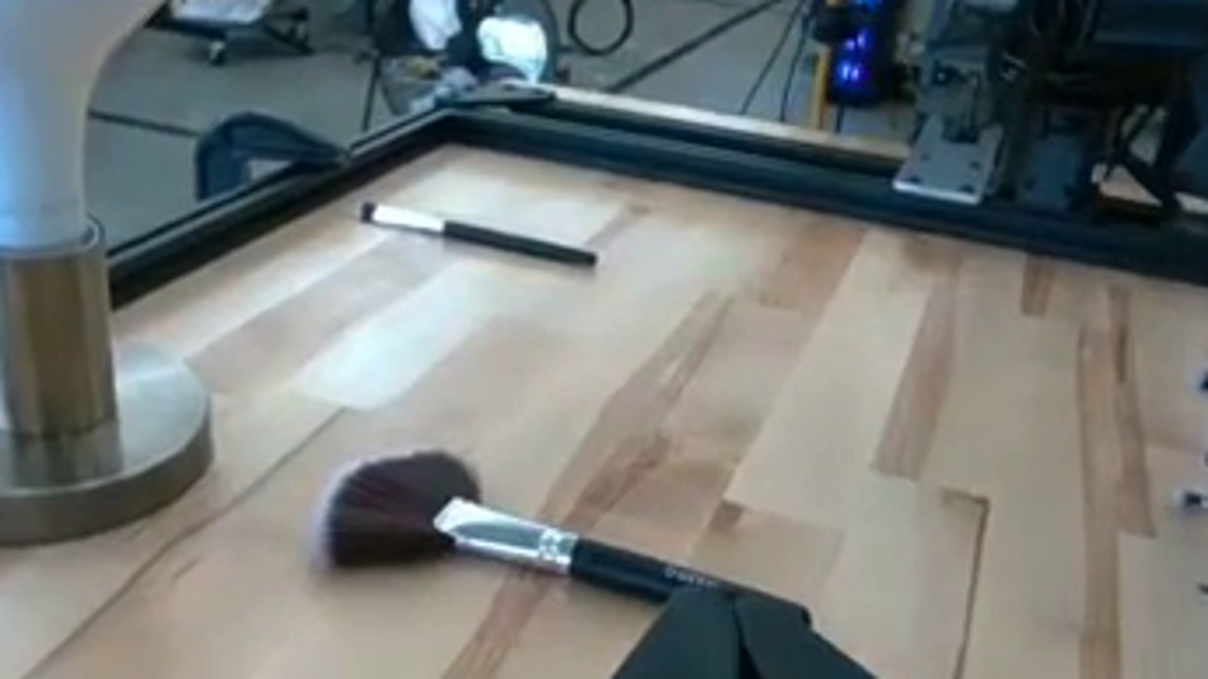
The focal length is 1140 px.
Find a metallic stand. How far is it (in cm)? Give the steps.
Position in the image: (43, 432)
Opposite edges: (43, 253), (43, 540)
Span in the image = 540 − 253 = 287 px
True span ≈ 8.3 cm
Depth = focal length × true span ÷ span in the image = 1140 × 8.3 ÷ 287 = 33.0 cm
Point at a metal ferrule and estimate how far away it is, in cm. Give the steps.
Position in the image: (484, 530)
Opposite edges: (435, 516), (569, 557)
Span in the image = √((569 − 435)² + (557 − 516)²) = 140 px
True span ≈ 4.3 cm
Depth = focal length × true span ÷ span in the image = 1140 × 4.3 ÷ 140 = 35.0 cm
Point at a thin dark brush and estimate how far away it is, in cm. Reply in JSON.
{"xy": [386, 502], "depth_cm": 34.4}
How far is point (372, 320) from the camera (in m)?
0.481
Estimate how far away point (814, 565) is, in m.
0.357
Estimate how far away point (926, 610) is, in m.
0.340
